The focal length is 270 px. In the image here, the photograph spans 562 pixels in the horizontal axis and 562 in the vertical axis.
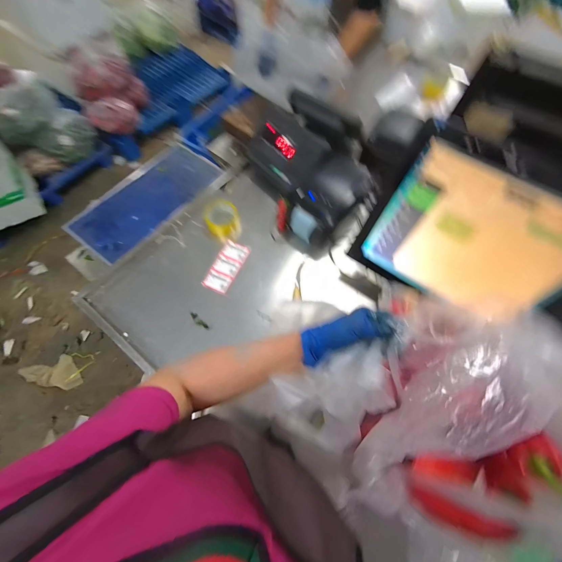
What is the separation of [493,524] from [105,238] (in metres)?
1.26

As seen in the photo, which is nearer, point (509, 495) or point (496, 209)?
point (509, 495)

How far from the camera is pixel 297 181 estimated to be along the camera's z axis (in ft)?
2.59

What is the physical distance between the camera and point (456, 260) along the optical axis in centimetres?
55.1

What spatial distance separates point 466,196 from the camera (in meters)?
0.49

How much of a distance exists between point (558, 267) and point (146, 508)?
2.213 feet

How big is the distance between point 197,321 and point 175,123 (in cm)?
219.9

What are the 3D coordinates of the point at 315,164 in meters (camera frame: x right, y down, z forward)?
(0.100, -0.333, 0.760)

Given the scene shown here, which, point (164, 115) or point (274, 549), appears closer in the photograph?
point (274, 549)

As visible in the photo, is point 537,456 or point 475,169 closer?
point 537,456

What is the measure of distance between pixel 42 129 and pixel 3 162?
41.3 cm

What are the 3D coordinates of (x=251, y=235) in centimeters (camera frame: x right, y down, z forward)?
(-9.1, -13.8, 80.8)

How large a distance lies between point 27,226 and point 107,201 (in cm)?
114.3

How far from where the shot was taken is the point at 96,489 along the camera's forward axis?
0.632 feet

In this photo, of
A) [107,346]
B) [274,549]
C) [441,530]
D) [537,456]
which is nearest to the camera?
[274,549]

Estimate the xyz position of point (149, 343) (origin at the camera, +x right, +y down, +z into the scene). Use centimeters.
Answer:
(-32.9, 15.5, 66.5)

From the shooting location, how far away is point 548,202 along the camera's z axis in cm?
44.0

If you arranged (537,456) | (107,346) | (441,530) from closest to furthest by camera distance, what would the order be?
(537,456), (441,530), (107,346)

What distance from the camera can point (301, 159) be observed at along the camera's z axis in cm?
77.5

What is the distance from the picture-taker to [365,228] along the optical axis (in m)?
0.64

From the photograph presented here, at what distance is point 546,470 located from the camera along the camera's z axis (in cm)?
31.0

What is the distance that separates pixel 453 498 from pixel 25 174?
2.35 m

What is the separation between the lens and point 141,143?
2.05 m
